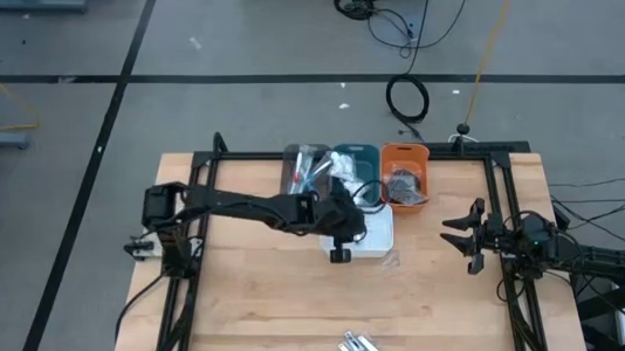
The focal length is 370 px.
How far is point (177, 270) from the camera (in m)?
0.926
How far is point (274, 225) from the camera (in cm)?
77.4
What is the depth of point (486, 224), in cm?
86.4
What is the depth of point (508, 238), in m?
0.851
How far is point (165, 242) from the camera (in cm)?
81.4
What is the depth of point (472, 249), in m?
0.843
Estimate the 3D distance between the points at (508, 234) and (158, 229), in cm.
74.3
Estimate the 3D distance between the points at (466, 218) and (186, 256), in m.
0.678
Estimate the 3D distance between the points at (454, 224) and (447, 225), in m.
0.017
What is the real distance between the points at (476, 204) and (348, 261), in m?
0.335
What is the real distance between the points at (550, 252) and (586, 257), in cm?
8.4
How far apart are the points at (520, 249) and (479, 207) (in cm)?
13.1
